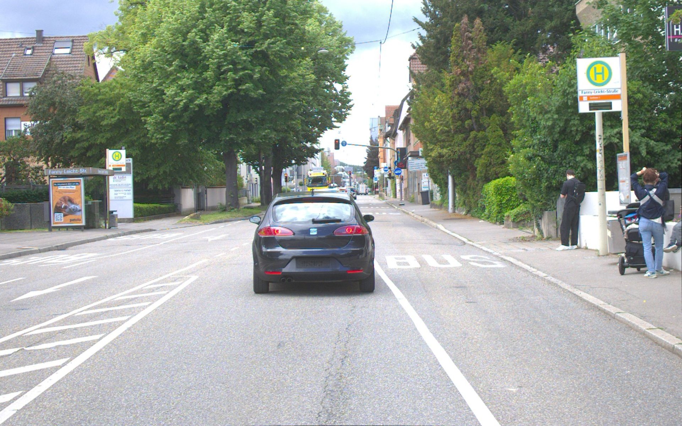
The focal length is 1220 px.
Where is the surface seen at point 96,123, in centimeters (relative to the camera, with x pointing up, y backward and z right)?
(512, -7366, -1467)

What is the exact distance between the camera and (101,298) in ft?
52.6

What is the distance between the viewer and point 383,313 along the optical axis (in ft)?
45.4

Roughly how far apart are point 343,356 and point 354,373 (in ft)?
3.52

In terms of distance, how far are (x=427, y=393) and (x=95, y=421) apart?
7.76 feet

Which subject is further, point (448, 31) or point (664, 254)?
point (448, 31)

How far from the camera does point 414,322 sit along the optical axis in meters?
12.9

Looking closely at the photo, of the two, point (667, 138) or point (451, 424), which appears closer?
point (451, 424)

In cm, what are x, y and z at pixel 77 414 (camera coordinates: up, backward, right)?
(-129, -768, -165)

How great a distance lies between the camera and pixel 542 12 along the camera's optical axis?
202 ft

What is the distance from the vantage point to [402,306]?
1465 centimetres

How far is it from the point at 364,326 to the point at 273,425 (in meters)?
5.25

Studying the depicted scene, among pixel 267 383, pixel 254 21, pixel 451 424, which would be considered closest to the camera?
pixel 451 424

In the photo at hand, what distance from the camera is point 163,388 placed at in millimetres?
8700

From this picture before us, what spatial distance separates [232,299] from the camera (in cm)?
1562

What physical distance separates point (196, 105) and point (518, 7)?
2080cm

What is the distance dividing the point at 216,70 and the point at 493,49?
77.7ft

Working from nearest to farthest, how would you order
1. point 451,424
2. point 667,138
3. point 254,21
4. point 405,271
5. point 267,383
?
point 451,424, point 267,383, point 405,271, point 667,138, point 254,21

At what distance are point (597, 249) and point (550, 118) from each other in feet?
19.6

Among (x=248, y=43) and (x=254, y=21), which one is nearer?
(x=248, y=43)

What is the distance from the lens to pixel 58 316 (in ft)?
45.6

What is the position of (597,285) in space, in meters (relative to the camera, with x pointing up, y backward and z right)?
(-1.06, -16.83, 3.58)

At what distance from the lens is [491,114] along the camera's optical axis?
4676cm
